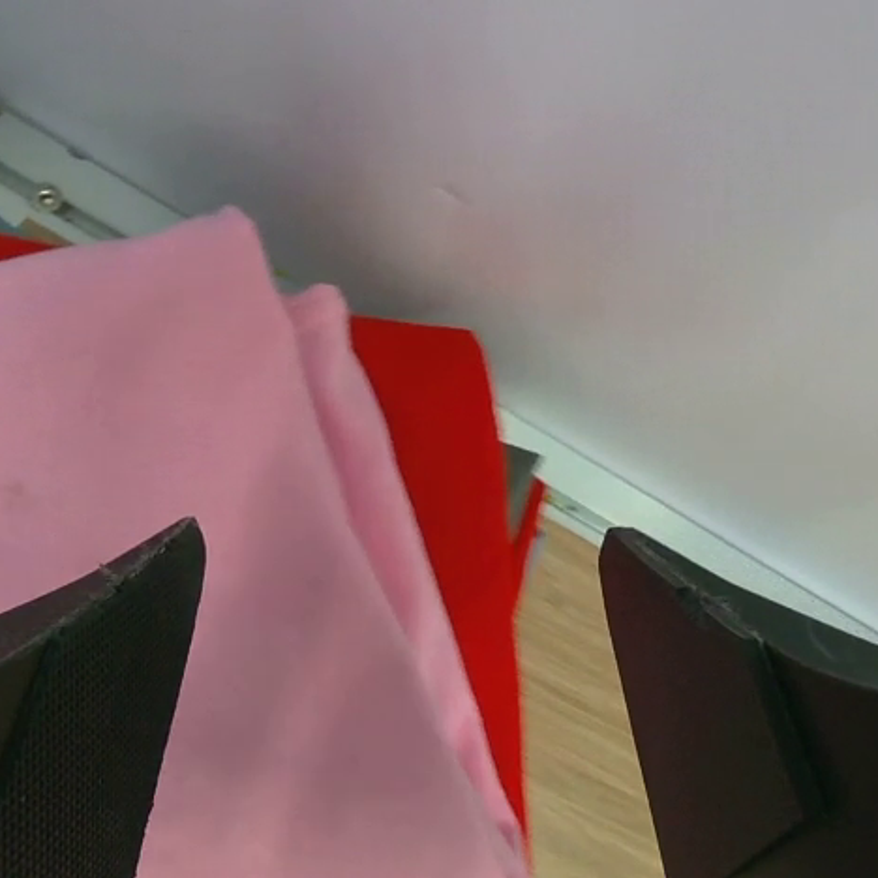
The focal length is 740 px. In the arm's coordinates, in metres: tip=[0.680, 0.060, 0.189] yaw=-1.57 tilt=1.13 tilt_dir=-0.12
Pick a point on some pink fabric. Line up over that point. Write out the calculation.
Pink fabric: at (34, 411)
Spot straight below the gripper: (368, 563)
Offset right in the image ~ -0.084 m
Offset up in the image ~ 0.037 m
Image right, in the arm's axes = (cos(yaw), sin(yaw)) = (cos(-1.57), sin(-1.57)) = (0.001, -1.000)
Image up, in the arm's axes = (-sin(yaw), cos(yaw)) = (1.000, 0.001)
Move = offset right * image right + offset up * image up = -0.084 * (0.001, -1.000) + 0.037 * (1.000, 0.001) = (0.037, 0.084) m
Goal = tip + move = (0.680, 0.060) + (0.037, 0.084) = (0.717, 0.144) m
Distance to move = sqrt(0.037**2 + 0.084**2) = 0.092 m
Lined up before the move (within 0.02 m)? 0.092 >= 0.02, so no
